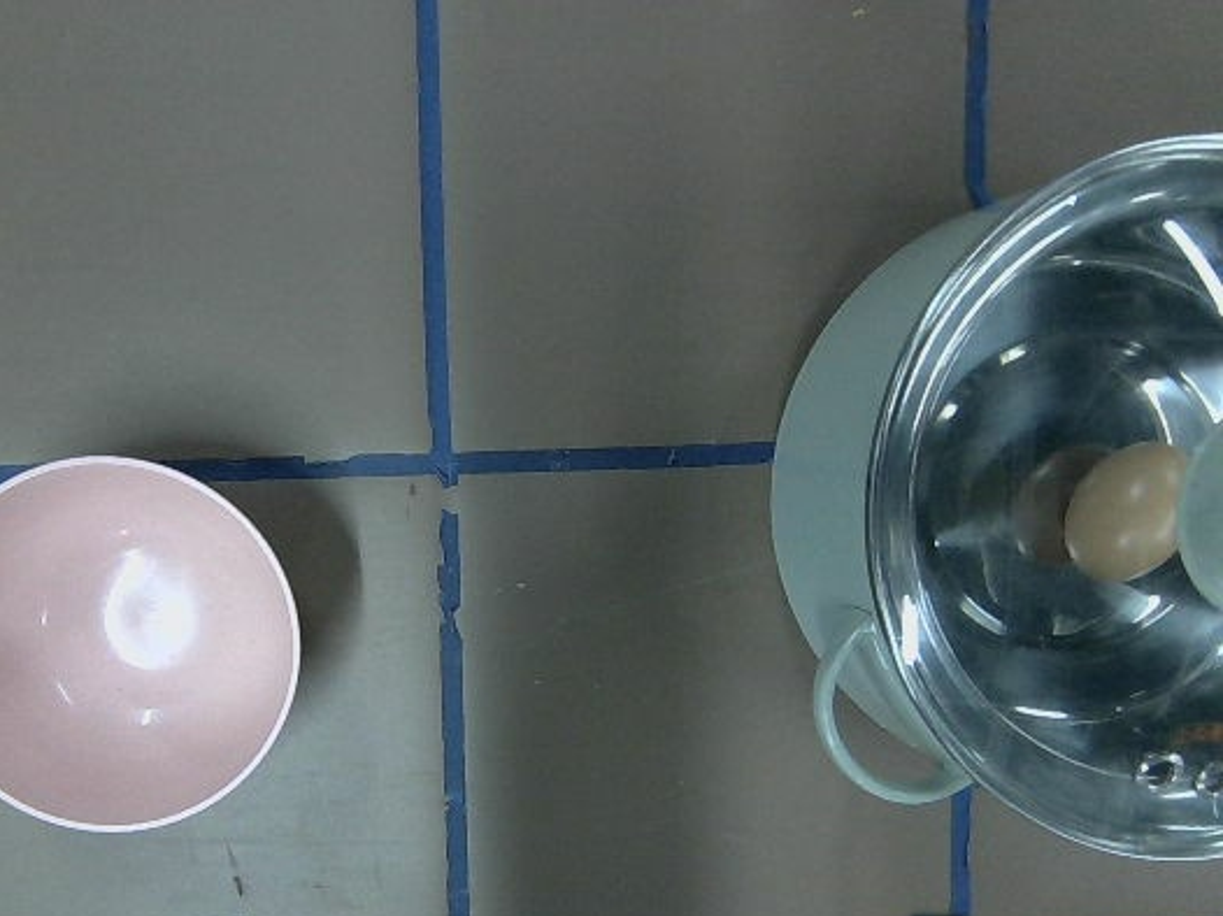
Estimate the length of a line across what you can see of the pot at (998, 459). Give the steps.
Physical size ≈ 20.1 cm
Edges: (997, 208), (997, 796)
Size in pixels = 796 - 208 = 588 px
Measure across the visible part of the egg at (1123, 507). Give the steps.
Physical size ≈ 5.2 cm
Edges: (1114, 579), (1131, 448)
Size in pixels = √((1131 - 1114)² + (579 - 448)²) = 132 px
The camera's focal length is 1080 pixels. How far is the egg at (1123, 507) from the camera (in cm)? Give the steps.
Depth = focal length × physical size / size in pixels = 1080 × 5.2 / 132 = 42.5 cm
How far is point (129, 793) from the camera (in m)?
0.45
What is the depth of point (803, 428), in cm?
44.9
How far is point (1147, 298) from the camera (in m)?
0.43
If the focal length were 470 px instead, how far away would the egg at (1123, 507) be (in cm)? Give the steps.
Depth = focal length × physical size / size in pixels = 470 × 5.2 / 132 = 18.5 cm
